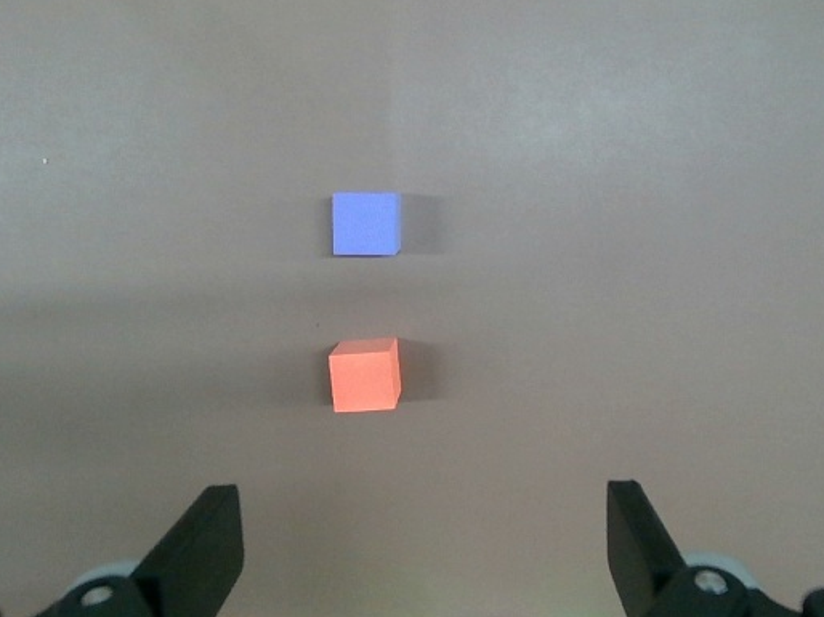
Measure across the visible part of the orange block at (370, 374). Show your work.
Actual size: about 6.9 cm
Edge pixels: (331, 377), (400, 373)
Apparent size = sqrt((400 - 331)^2 + (377 - 373)^2) = 69 px
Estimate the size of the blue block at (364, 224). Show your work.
Actual size: about 6.6 cm
Edge pixels: (332, 224), (399, 224)
Apparent size = 399 - 332 = 67 px
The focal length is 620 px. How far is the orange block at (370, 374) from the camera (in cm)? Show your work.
Depth = focal length * actual size / apparent size = 620 * 6.9 / 69 = 62.0 cm
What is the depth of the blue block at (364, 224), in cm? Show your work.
Depth = focal length * actual size / apparent size = 620 * 6.6 / 67 = 61.1 cm
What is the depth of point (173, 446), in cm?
70.3
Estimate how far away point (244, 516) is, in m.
0.715
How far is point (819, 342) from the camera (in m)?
0.679
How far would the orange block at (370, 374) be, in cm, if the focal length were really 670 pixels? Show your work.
Depth = focal length * actual size / apparent size = 670 * 6.9 / 69 = 67.0 cm
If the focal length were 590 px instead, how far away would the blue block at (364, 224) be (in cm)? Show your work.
Depth = focal length * actual size / apparent size = 590 * 6.6 / 67 = 58.1 cm
